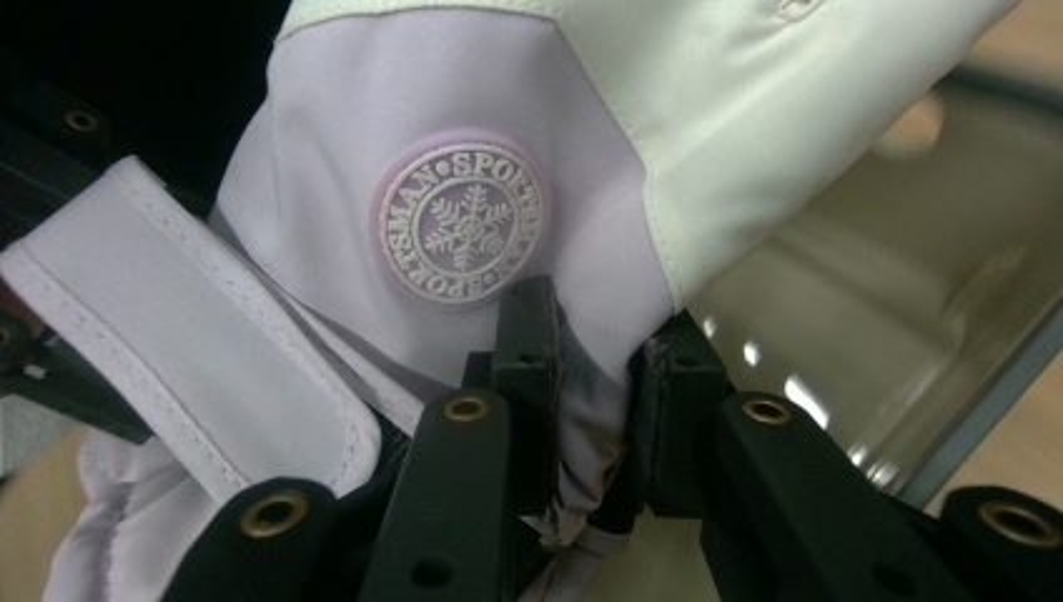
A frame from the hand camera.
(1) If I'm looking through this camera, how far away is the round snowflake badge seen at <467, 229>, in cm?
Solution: The depth is 8.6 cm.
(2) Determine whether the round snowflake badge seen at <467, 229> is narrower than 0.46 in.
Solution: Nope.
